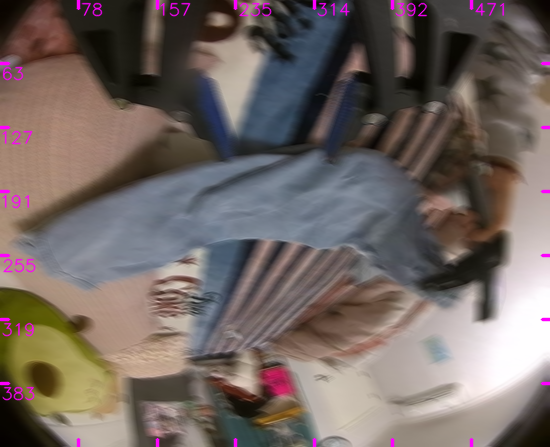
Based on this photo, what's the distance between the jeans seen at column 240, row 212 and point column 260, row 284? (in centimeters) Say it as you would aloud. Thirty-one centimetres
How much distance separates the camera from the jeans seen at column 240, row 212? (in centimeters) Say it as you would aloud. Twenty-five centimetres
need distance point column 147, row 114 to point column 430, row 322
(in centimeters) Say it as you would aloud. Three hundred four centimetres
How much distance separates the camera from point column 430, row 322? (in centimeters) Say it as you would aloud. One hundred ninety centimetres
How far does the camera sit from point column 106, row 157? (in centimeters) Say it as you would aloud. Twelve centimetres
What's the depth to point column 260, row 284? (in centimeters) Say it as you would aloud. Fifty-one centimetres
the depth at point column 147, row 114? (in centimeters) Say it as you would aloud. Fifteen centimetres
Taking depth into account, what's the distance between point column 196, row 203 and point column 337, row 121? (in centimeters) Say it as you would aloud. Seventeen centimetres
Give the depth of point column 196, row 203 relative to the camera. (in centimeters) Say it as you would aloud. Twenty-one centimetres
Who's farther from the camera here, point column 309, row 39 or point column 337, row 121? Point column 309, row 39
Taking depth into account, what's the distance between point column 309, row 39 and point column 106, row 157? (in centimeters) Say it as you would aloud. Twenty-two centimetres
